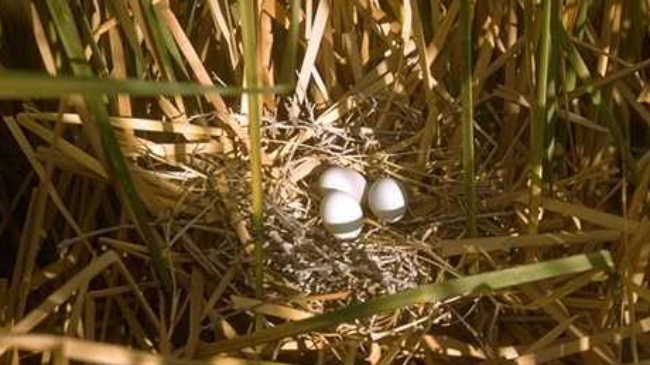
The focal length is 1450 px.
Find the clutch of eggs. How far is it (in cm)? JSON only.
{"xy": [352, 197], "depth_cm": 107.9}
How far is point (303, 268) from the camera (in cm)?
103.2
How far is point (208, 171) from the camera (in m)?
1.06
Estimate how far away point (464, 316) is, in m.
1.02
